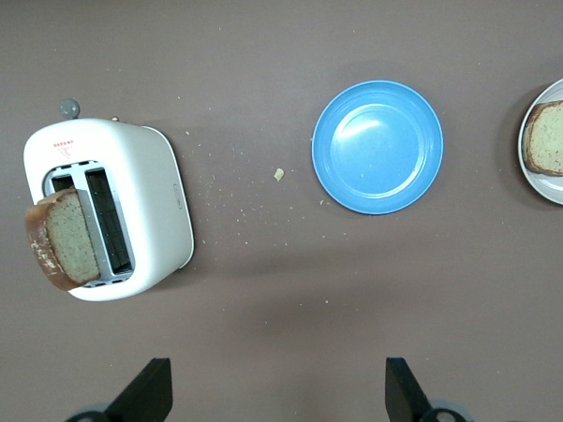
If the toaster stays put, must the gripper move to the right to align with it? (Y/N) N
If we want the gripper farther from the bread slice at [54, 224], do we nudge it right or left? Right
